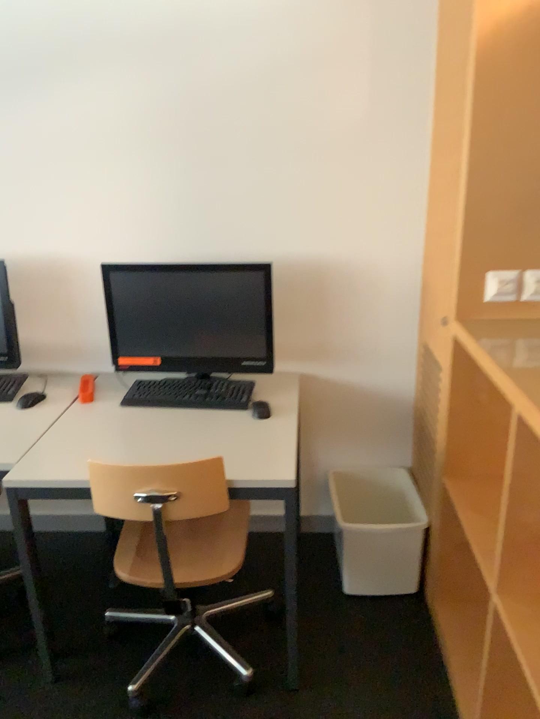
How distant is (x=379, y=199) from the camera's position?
6.90ft

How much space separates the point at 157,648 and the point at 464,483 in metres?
1.08

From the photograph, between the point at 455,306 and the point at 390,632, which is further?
the point at 390,632

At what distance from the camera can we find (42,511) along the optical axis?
2604 millimetres

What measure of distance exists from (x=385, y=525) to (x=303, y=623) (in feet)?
1.42

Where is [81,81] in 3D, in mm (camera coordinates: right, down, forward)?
(-636, -919, 2033)

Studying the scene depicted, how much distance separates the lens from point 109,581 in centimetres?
224

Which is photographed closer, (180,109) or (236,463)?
(236,463)

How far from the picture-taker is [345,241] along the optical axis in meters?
2.16

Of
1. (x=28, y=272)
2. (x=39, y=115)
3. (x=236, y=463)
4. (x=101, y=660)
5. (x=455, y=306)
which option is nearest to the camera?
(x=236, y=463)

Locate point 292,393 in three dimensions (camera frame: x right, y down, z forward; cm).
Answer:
(8, 14, 205)

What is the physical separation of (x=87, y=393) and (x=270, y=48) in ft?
4.35

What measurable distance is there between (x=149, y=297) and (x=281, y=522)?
0.98 metres

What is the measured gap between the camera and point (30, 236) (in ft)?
7.31

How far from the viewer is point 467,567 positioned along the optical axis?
1958 mm

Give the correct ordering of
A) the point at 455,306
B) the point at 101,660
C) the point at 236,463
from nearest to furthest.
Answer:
the point at 236,463, the point at 455,306, the point at 101,660

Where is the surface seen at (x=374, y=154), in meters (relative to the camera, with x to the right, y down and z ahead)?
(0.36, -0.68, 2.05)

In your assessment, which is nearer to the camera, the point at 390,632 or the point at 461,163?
the point at 461,163

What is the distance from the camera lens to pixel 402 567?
2.13 meters

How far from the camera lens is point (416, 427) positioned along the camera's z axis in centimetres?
236

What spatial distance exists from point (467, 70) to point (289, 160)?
26.7 inches

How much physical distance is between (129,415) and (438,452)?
999 millimetres

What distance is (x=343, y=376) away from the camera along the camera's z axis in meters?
2.33
